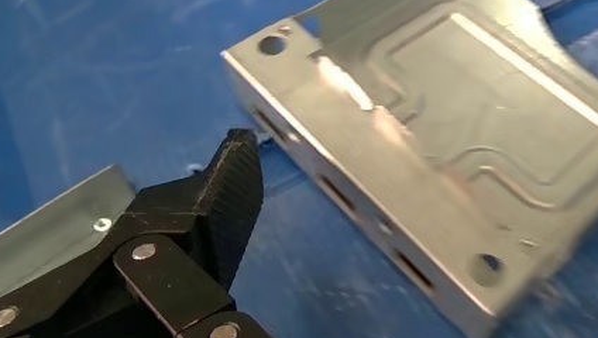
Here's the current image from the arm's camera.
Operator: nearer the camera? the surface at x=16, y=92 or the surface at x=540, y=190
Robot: surface at x=540, y=190
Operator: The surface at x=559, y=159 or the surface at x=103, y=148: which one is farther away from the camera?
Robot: surface at x=103, y=148
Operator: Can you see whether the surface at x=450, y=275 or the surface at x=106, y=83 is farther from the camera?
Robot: surface at x=106, y=83
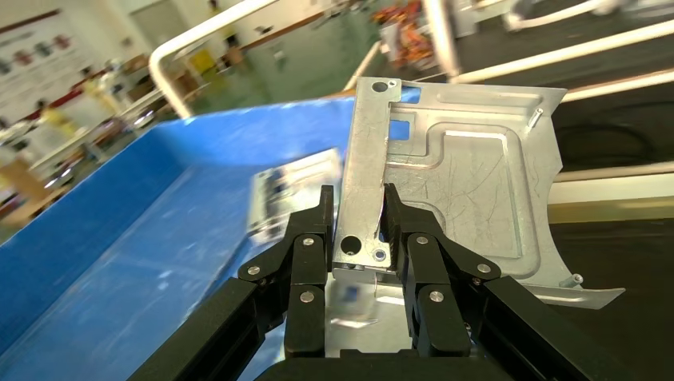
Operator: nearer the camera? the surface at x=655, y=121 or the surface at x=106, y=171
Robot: surface at x=106, y=171
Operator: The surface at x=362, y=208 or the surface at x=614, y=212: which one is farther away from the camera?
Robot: surface at x=614, y=212
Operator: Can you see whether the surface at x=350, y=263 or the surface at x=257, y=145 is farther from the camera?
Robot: surface at x=257, y=145
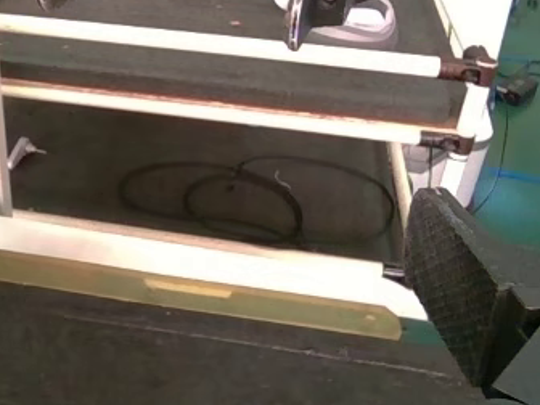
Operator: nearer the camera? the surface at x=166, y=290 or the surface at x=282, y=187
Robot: surface at x=166, y=290
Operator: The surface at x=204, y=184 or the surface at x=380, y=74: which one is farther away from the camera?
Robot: surface at x=204, y=184
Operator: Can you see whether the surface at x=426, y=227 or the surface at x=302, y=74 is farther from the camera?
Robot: surface at x=302, y=74
